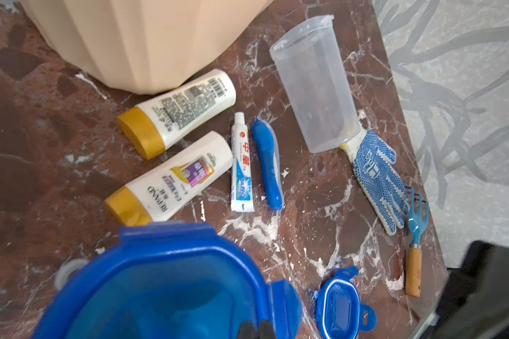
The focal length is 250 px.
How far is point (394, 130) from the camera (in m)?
0.529
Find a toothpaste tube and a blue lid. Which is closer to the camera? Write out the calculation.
Toothpaste tube: pixel (241, 188), depth ~ 27.3 cm
Blue lid: pixel (343, 316), depth ~ 34.1 cm
Depths: 27.3 < 34.1
Closer: toothpaste tube
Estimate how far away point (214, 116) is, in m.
0.262
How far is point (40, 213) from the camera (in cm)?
18.2
